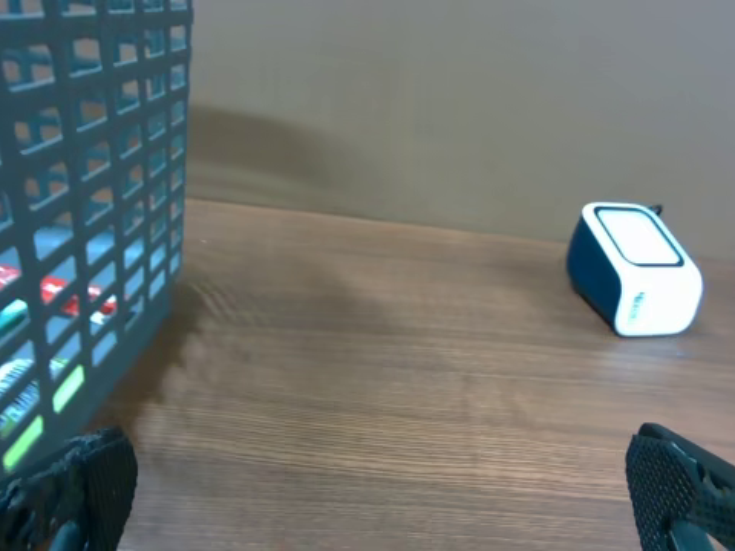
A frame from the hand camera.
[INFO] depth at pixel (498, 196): 604mm
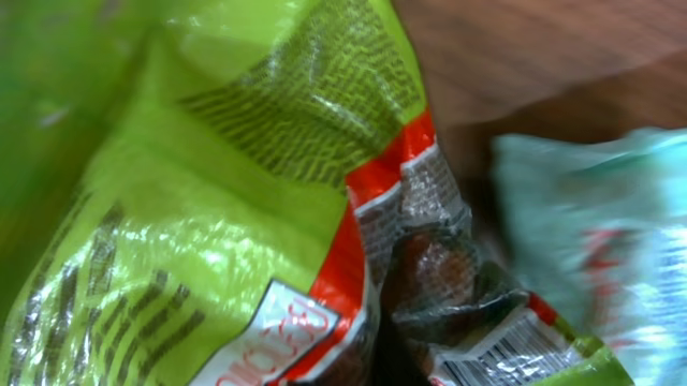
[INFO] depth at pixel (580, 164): 108mm
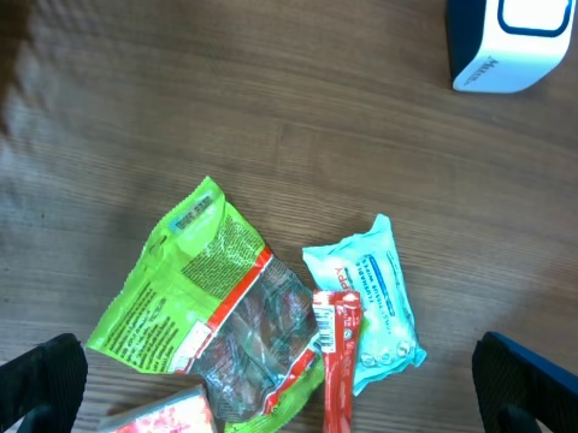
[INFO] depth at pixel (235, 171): 323mm
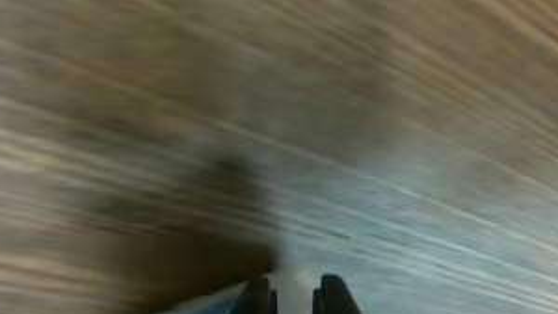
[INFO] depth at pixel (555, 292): 184mm
